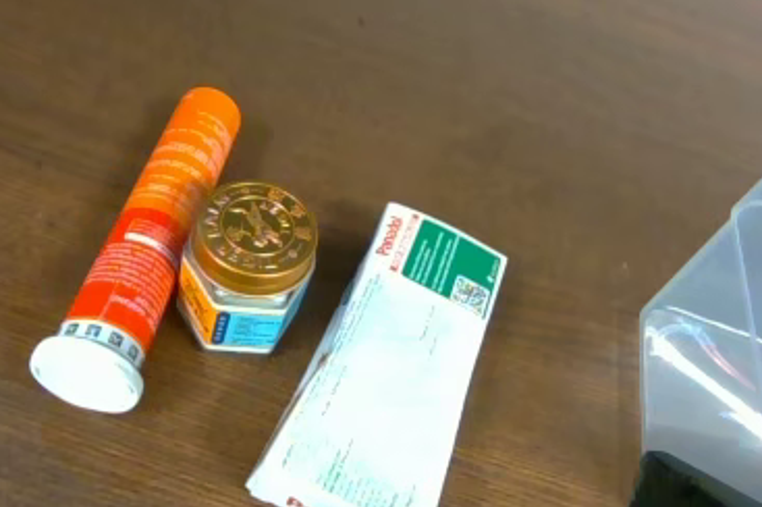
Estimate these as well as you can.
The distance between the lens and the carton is 0.197 m.
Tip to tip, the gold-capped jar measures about 0.059 m.
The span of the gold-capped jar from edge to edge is 0.039 m.
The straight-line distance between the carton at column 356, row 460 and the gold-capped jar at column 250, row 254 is 0.068 m.
